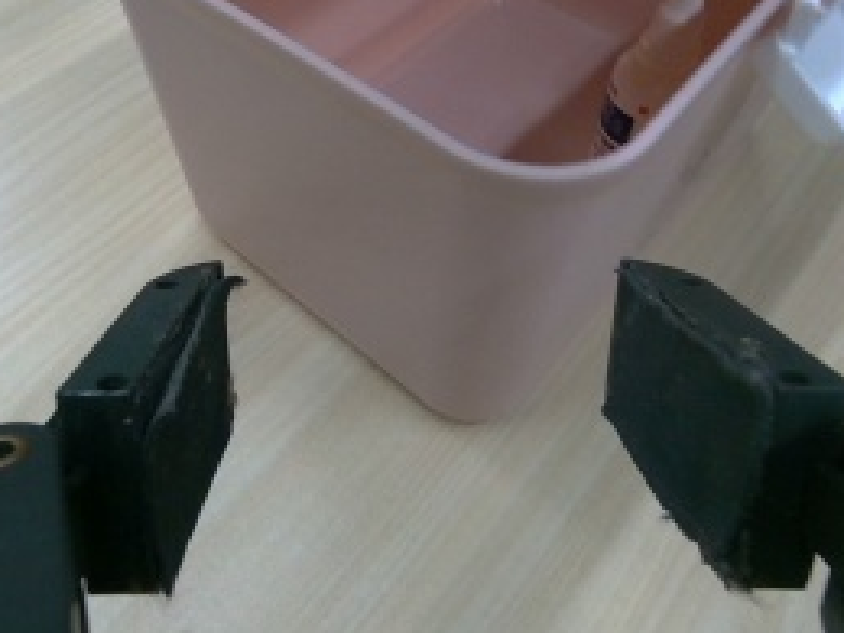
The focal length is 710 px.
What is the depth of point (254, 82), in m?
0.16
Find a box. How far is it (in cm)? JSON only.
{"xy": [387, 14], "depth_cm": 31.5}
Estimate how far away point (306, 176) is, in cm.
17.9
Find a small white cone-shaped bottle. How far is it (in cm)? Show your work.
Position in the image: (657, 63)
Opposite edges: (597, 134), (704, 3)
Apparent span = √((704 − 597)² + (134 − 3)²) = 169 px
Physical span ≈ 6.2 cm
Distance = focal length × physical span / apparent span = 710 × 6.2 / 169 = 26.0 cm
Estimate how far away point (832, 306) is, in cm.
25.0
